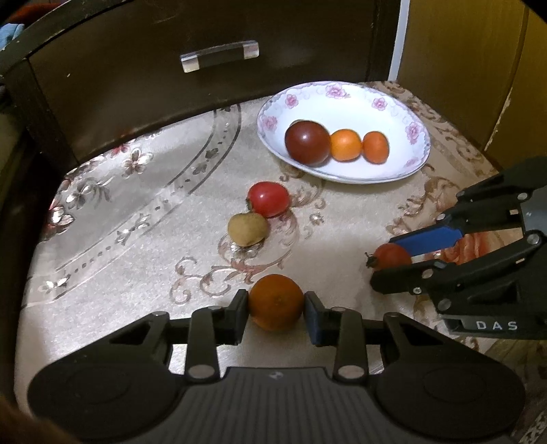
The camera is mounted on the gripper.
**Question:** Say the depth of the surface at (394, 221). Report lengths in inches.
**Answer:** 8.2 in

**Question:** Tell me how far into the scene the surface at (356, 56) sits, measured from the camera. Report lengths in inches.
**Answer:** 11.6 in

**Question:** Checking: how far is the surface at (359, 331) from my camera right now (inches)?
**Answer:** 3.2 in

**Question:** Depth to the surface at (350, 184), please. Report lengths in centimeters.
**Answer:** 23.1 cm

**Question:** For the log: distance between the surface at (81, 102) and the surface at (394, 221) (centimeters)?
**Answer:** 37.2 cm

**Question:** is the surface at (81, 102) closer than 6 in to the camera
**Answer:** No

